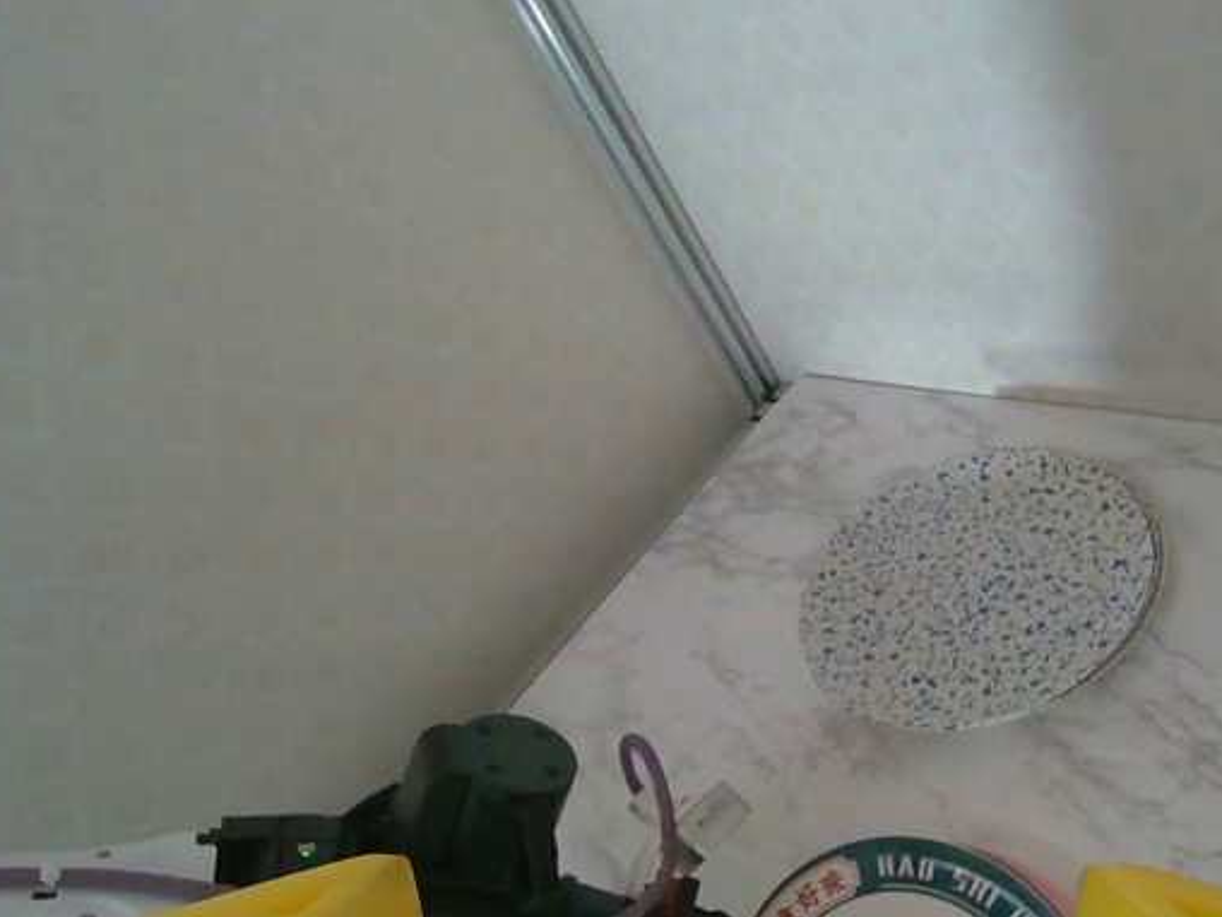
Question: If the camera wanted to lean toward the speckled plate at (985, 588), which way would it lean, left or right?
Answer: right

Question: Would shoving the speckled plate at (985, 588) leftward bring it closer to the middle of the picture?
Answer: yes

